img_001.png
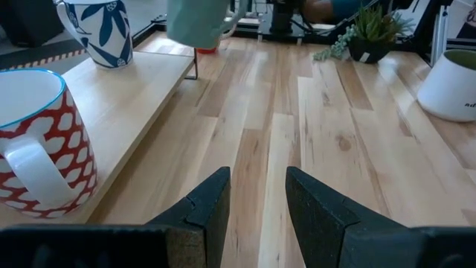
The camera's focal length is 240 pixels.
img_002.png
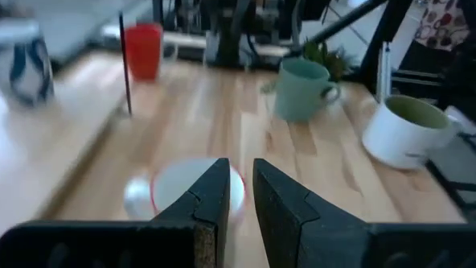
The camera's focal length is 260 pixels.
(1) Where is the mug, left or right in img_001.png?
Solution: left
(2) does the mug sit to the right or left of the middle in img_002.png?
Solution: right
